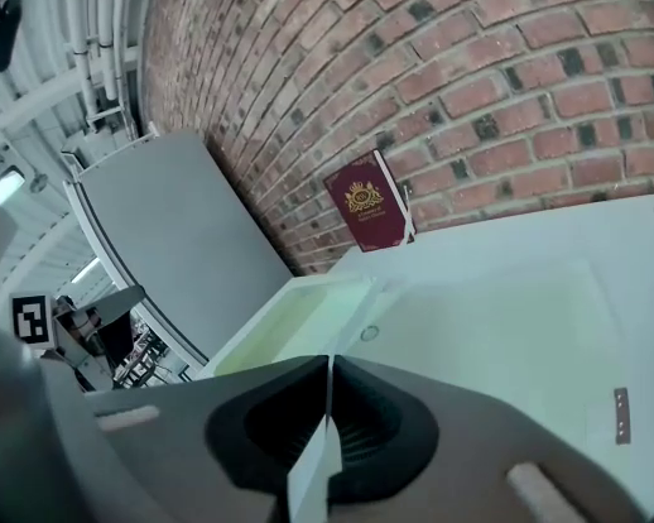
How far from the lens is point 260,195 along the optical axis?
73.0 centimetres

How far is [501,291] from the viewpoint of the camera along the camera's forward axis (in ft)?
0.634

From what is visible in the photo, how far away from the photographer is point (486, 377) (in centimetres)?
13.6

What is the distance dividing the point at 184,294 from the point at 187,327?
113mm

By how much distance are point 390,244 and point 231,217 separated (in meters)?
0.594

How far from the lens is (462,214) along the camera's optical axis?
33.7cm

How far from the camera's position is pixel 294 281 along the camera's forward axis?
0.454 meters

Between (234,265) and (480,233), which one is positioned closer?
(480,233)

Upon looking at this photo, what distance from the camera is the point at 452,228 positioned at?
0.361 meters

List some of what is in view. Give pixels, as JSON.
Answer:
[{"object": "thin strip", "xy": [312, 480]}]

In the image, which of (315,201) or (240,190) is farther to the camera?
(240,190)

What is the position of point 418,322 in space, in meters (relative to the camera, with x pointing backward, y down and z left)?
(-0.236, 0.083, -0.123)

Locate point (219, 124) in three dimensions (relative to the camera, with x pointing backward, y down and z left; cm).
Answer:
(-60.0, -54.3, 42.8)

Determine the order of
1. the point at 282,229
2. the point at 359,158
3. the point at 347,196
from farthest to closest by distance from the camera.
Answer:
the point at 282,229 > the point at 347,196 > the point at 359,158

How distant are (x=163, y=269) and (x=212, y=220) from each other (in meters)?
0.247

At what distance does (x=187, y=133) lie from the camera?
0.578m

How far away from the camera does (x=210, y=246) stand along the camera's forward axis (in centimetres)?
62.9

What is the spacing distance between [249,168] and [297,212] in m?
0.270
